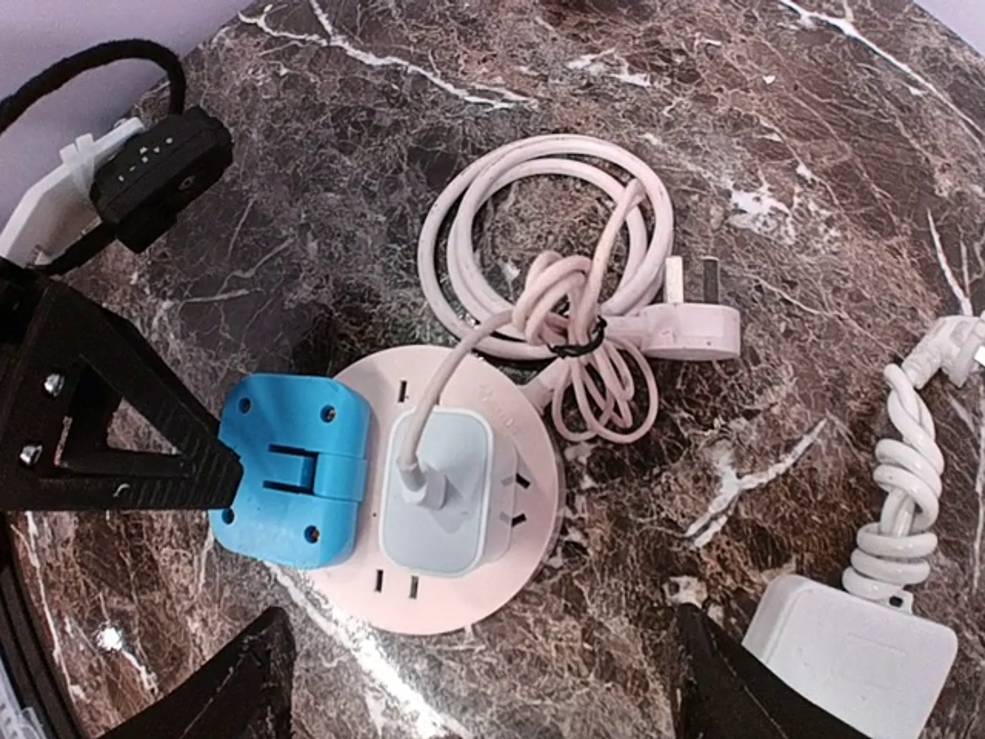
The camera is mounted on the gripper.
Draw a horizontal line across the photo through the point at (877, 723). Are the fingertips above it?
Yep
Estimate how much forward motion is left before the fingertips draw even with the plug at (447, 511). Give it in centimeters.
About 3.6 cm
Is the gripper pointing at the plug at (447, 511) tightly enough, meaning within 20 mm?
Yep
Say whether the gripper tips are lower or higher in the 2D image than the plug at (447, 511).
Lower
